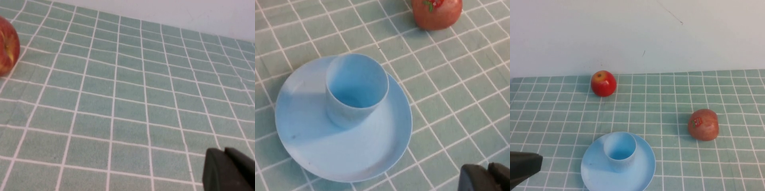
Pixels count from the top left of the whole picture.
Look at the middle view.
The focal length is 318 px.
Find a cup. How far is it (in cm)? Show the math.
Location: (354, 88)
Edge pixels: (357, 54), (357, 124)
Span in pixels = 124 − 54 = 70 px
Physical span ≈ 9.3 cm
Distance = focal length × physical span ÷ span in pixels = 318 × 9.3 ÷ 70 = 42.2 cm
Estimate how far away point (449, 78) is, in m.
0.512
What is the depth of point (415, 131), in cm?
45.6
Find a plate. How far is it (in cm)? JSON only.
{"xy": [378, 150], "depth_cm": 42.8}
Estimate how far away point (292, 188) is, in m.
0.388
